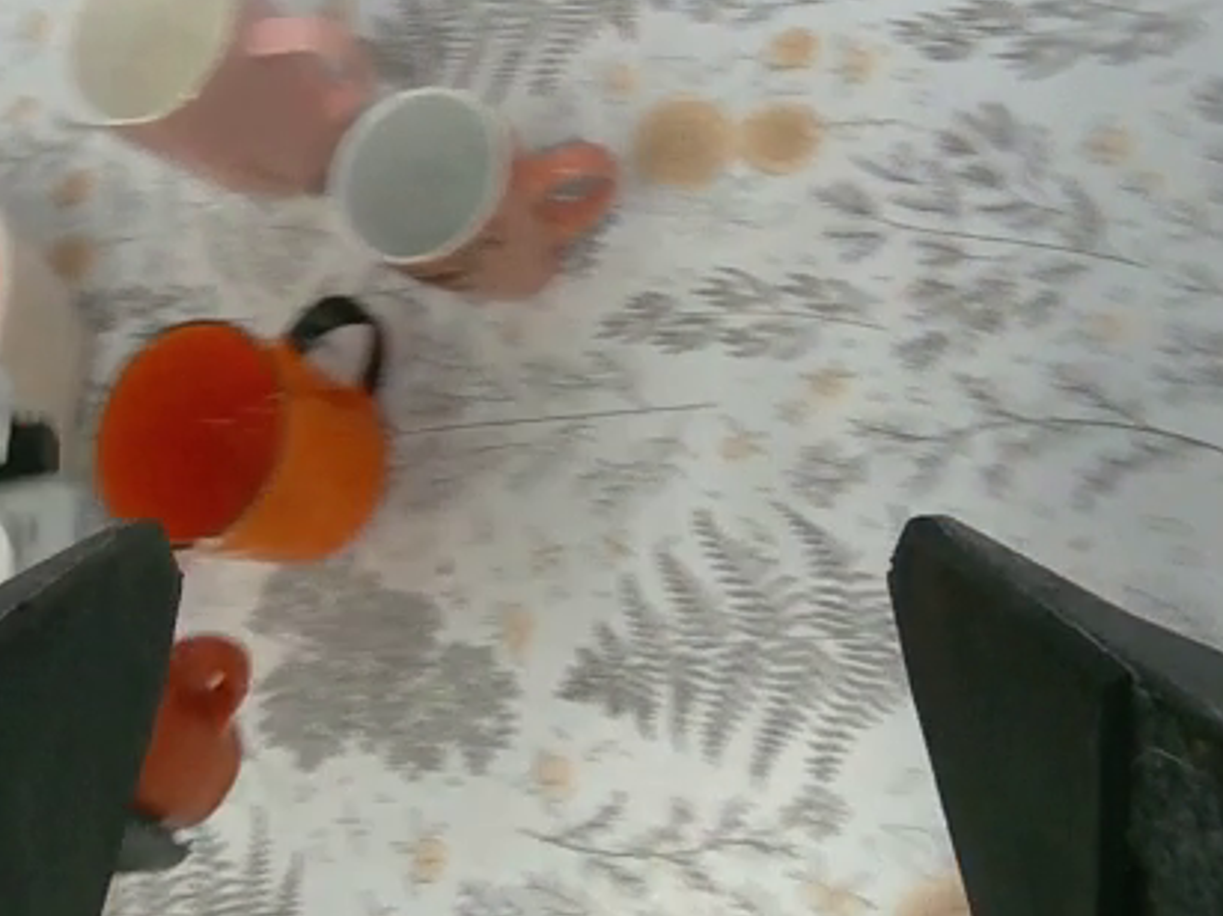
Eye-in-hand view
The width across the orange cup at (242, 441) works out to 11.0 cm.
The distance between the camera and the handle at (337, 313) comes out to 48.6 cm.
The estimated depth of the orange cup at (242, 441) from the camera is 55.0 cm.
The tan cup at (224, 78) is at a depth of 49.0 cm.
